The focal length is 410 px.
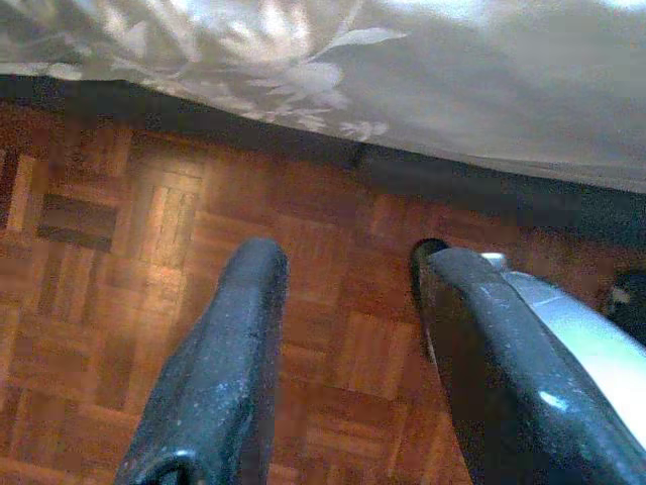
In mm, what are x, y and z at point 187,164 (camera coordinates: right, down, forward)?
(-226, -127, 678)

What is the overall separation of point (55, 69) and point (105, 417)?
0.620m

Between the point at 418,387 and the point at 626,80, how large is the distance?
1.840 ft

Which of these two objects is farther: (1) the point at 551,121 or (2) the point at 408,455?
(2) the point at 408,455

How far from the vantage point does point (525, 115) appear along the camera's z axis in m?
0.269

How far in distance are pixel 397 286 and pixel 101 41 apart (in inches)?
20.35

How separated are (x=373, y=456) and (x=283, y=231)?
41.4 cm

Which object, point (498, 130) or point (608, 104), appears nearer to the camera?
point (608, 104)

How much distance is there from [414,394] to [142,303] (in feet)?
1.598

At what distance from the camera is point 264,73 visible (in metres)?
0.274

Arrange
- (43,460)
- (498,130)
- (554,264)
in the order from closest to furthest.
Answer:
(498,130) < (554,264) < (43,460)

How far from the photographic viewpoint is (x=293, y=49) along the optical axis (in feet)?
0.837

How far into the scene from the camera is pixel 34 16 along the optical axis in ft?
0.923

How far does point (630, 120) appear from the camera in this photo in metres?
0.253

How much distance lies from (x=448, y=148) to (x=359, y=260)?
14.00 inches

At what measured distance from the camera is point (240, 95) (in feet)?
1.045

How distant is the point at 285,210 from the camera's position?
2.195 feet

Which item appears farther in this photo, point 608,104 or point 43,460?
point 43,460

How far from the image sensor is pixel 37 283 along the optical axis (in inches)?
28.60

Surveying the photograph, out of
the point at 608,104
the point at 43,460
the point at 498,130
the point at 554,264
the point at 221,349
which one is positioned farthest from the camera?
the point at 43,460

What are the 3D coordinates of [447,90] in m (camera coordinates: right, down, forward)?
(0.080, -0.097, 0.261)

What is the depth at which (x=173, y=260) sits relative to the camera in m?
0.690

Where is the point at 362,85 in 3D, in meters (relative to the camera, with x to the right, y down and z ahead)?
(0.026, -0.103, 0.271)
